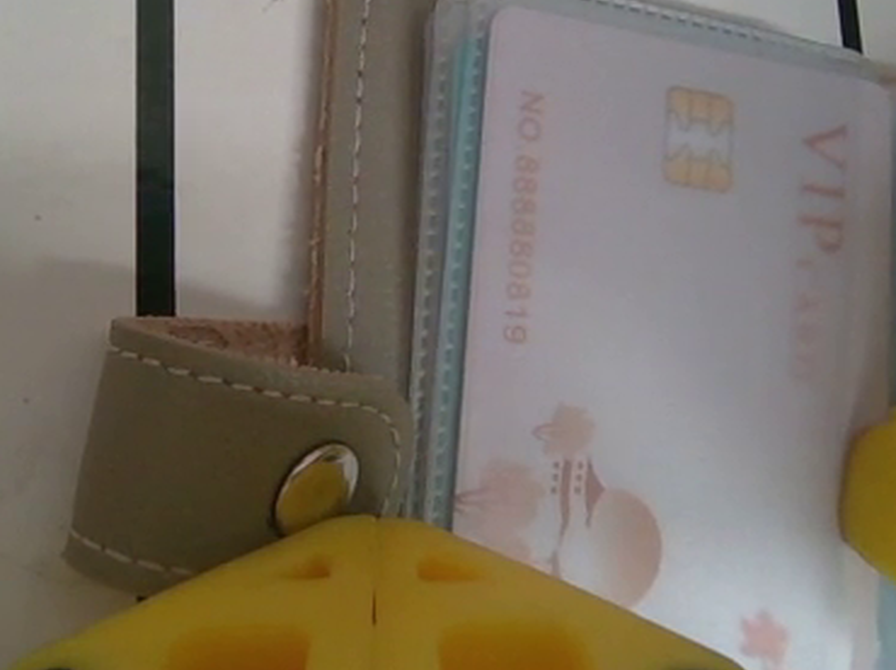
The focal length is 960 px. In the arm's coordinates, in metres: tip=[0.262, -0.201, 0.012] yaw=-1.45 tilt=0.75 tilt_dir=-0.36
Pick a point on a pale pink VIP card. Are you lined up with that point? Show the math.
Pale pink VIP card: at (669, 335)
Going straight down, the gripper lands at: (354, 558)
Gap right in the image ≈ 0.033 m
Gap up in the image ≈ 0.023 m
Image right, in the arm's axes = (cos(yaw), sin(yaw)) = (cos(-1.45), sin(-1.45)) = (0.121, -0.993)
Image up, in the arm's axes = (-sin(yaw), cos(yaw)) = (0.993, 0.121)
Move = gap right × image right + gap up × image up = 0.033 × (0.121, -0.993) + 0.023 × (0.993, 0.121) = (0.027, -0.030) m
Goal = tip + move = (0.262, -0.201) + (0.027, -0.030) = (0.289, -0.231) m
Length of the move = √(0.027² + (-0.030)²) = 0.040 m
Lined up (within 0.02 m)? 0.040 ≥ 0.02, so no
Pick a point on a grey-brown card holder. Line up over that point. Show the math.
Grey-brown card holder: at (371, 165)
Going straight down, the gripper lands at: (354, 558)
Gap right in the image ≈ 0.001 m
Gap up in the image ≈ 0.041 m
Image right, in the arm's axes = (cos(yaw), sin(yaw)) = (cos(-1.45), sin(-1.45)) = (0.121, -0.993)
Image up, in the arm's axes = (-sin(yaw), cos(yaw)) = (0.993, 0.121)
Move = gap right × image right + gap up × image up = 0.001 × (0.121, -0.993) + 0.041 × (0.993, 0.121) = (0.041, 0.004) m
Goal = tip + move = (0.262, -0.201) + (0.041, 0.004) = (0.303, -0.197) m
Length of the move = √(0.041² + 0.004²) = 0.041 m
Lined up before moving (within 0.02 m)? 0.041 ≥ 0.02, so no
